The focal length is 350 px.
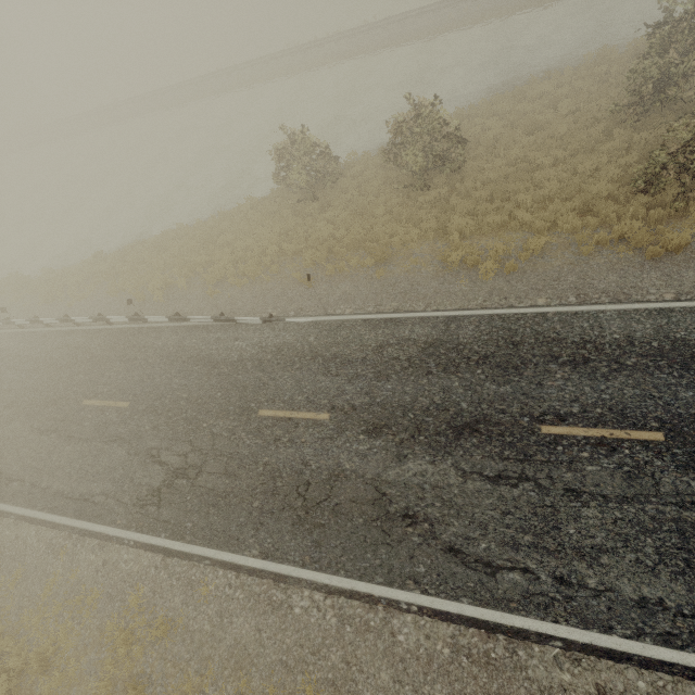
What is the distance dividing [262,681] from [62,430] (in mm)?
10441

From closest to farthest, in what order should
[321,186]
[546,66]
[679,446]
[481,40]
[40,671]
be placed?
[679,446]
[40,671]
[321,186]
[546,66]
[481,40]

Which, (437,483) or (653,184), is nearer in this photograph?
(437,483)

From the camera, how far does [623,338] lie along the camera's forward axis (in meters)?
8.62

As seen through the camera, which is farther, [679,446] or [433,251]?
[433,251]

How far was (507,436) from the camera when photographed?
7980mm

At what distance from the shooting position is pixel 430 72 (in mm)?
23109

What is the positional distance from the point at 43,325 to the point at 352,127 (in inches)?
795

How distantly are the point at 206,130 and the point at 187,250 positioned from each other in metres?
18.8

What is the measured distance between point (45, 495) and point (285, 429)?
8.05 metres

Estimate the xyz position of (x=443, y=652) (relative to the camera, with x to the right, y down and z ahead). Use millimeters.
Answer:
(1770, 5609, 6398)

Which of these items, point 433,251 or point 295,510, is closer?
point 295,510

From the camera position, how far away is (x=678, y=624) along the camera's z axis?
18.6 feet

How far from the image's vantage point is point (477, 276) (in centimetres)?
1135

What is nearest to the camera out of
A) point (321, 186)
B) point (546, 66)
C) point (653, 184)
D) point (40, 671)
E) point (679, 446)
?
point (679, 446)

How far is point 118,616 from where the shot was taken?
8320 millimetres

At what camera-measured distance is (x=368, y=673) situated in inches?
256

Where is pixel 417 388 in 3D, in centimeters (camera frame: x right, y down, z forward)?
(188, 109, 930)

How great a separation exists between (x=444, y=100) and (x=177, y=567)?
2472 cm

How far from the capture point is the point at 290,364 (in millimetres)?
11023

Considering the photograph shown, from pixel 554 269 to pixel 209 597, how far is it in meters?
12.8

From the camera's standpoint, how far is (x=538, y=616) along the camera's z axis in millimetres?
6207

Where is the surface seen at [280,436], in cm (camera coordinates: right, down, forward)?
(-185, 245, 960)
